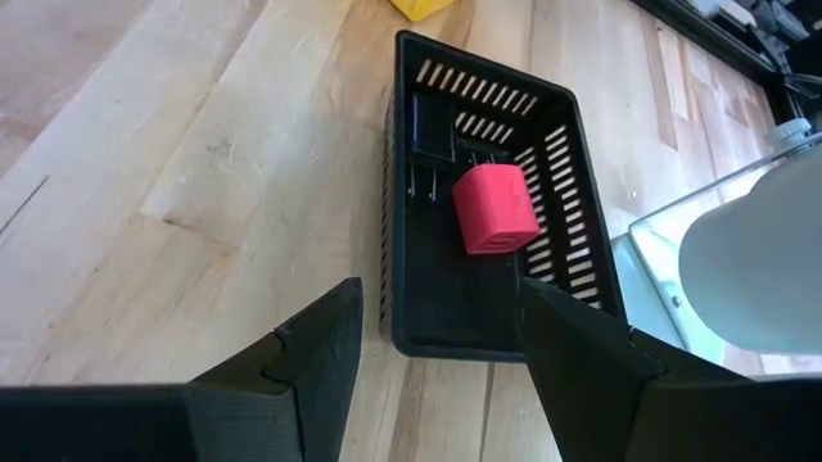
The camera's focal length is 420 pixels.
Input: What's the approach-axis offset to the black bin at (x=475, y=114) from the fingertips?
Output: 6.4 inches
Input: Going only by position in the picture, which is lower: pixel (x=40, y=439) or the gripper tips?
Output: pixel (x=40, y=439)
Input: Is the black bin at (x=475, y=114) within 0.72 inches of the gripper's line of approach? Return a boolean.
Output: false
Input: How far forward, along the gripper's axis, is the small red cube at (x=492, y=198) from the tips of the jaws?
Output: 4.3 inches
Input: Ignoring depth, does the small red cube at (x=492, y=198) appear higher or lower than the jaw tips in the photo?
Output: higher
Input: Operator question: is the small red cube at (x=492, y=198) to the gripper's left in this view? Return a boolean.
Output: false
